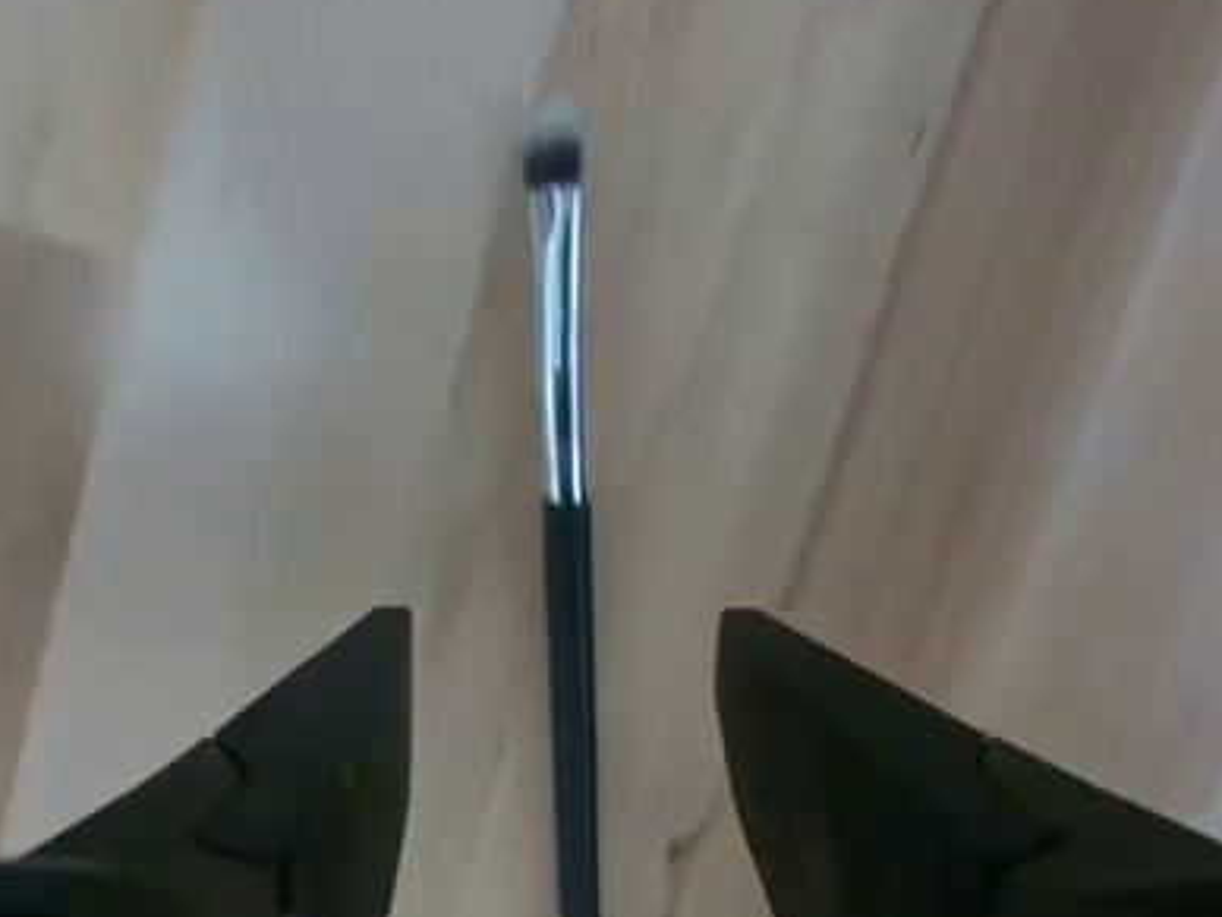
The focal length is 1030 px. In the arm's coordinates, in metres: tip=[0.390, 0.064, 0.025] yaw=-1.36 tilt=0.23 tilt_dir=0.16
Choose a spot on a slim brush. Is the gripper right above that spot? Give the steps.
Slim brush: at (562, 379)
Going straight down, the gripper lands at: (552, 598)
Offset right in the picture ≈ 0.001 m
Offset up in the picture ≈ 0.029 m
Picture right, in the arm's axes = (cos(yaw), sin(yaw)) = (cos(-1.36), sin(-1.36)) = (0.209, -0.978)
Picture up, in the arm's axes = (-sin(yaw), cos(yaw)) = (0.978, 0.209)
Move = offset right · picture right + offset up · picture up = 0.001 · (0.209, -0.978) + 0.029 · (0.978, 0.209) = (0.029, 0.005) m
New position = tip + move = (0.390, 0.064) + (0.029, 0.005) = (0.419, 0.069) m
Length of the move = √(0.029² + 0.005²) = 0.029 m
Lined up (within 0.02 m)? 0.029 ≥ 0.02, so no
